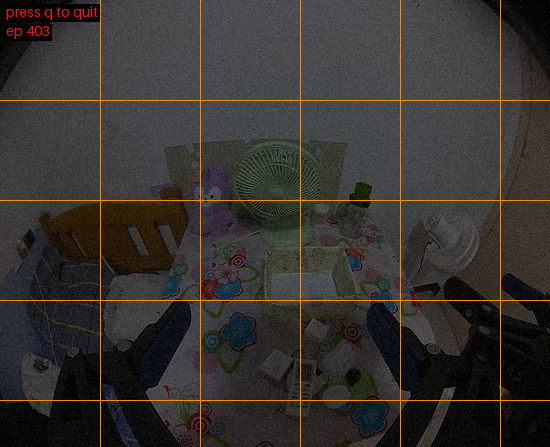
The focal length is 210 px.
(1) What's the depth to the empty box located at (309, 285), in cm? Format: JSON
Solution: {"result_cm": 53.5}
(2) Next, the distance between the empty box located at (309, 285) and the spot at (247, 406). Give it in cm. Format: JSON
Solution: {"result_cm": 33.3}
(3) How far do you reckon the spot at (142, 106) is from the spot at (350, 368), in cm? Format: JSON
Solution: {"result_cm": 90.6}
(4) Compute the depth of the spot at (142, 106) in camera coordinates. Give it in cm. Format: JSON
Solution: {"result_cm": 45.7}
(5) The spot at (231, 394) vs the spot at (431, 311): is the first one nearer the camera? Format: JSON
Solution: {"result": true}
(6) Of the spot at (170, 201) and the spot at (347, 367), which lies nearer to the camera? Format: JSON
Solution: {"result": "spot at (347, 367)"}
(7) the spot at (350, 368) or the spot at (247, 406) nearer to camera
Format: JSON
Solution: {"result": "spot at (247, 406)"}
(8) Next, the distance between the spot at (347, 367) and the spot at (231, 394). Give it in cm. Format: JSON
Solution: {"result_cm": 24.0}
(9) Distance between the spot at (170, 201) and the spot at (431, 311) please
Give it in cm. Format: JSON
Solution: {"result_cm": 175.5}
